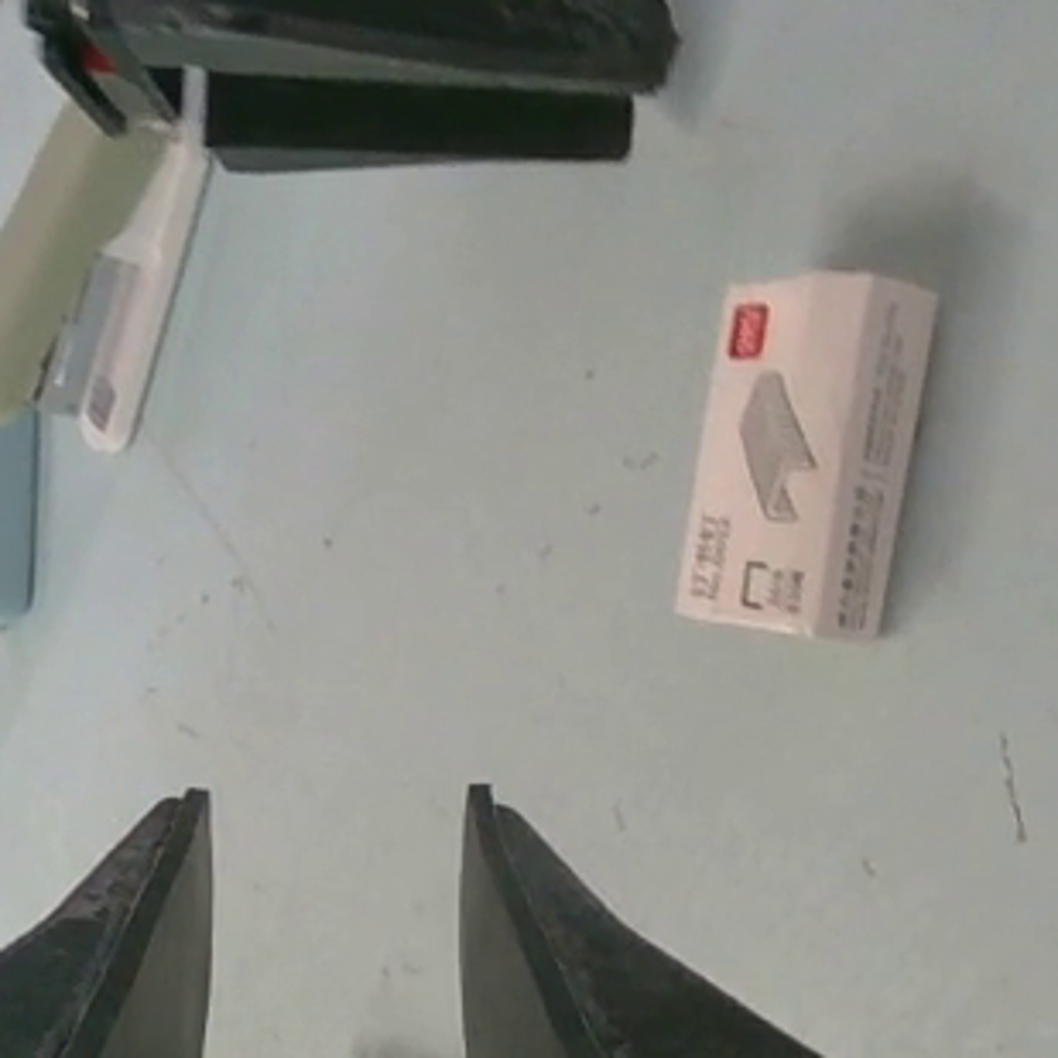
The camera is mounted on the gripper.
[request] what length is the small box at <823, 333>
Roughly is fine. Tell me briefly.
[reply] Maybe 2 in.
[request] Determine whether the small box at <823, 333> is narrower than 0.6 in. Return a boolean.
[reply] false
